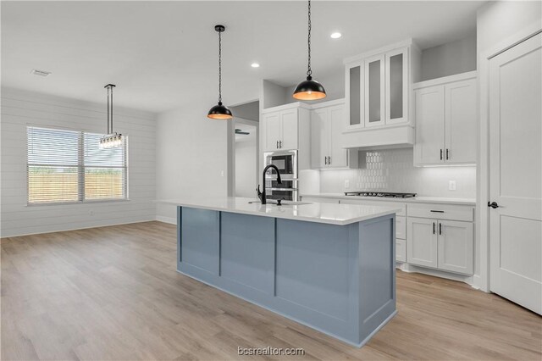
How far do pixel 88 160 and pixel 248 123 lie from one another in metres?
3.77

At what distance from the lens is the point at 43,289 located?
10.5 ft

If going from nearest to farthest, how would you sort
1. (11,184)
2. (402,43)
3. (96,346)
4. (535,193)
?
1. (96,346)
2. (535,193)
3. (402,43)
4. (11,184)

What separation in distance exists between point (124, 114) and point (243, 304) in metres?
6.41

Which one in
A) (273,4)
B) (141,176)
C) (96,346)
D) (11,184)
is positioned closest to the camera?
(96,346)

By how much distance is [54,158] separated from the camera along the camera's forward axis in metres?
6.57

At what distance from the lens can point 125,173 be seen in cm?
772

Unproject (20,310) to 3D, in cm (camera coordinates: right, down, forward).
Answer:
(-218, 113, 268)

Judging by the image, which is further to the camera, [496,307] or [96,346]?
[496,307]

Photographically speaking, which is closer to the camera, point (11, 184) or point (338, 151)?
point (338, 151)

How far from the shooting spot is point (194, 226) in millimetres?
3539

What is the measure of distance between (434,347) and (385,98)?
2.97 metres

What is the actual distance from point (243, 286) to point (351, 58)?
133 inches

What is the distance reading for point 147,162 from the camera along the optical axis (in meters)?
8.09

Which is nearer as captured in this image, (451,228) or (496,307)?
(496,307)

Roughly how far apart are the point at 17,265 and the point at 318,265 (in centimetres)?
410

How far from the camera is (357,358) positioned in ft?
6.42

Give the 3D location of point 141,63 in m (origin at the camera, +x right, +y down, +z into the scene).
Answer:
(-1.99, -1.78, 4.71)

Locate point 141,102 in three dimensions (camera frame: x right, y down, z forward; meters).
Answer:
(-2.96, -1.78, 7.01)

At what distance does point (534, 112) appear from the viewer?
2.64 m

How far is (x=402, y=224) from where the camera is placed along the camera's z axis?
12.5 feet

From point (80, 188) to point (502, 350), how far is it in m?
7.66

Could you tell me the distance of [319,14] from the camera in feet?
10.8
